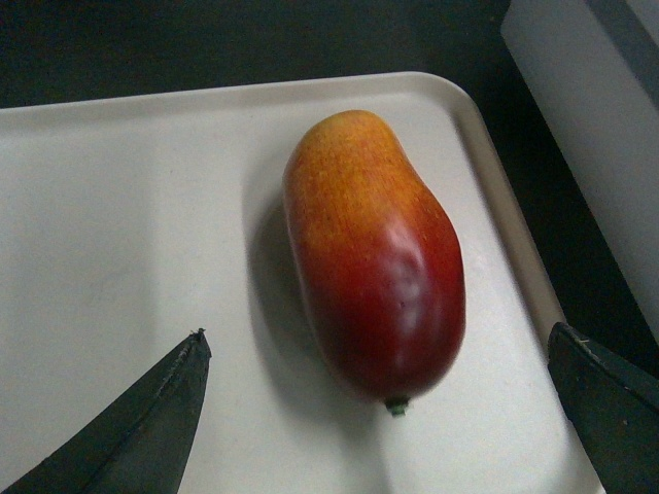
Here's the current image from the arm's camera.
<question>What width must the gripper clear to close on the dark red mango? Measure in inches.</question>
<answer>2.1</answer>
<question>Find the real distance, not the image one, between the dark red mango and the beige tray. Measure in inches.</question>
<answer>4.9</answer>
<question>Camera-to-beige tray range? Measure in inches.</question>
<answer>7.4</answer>
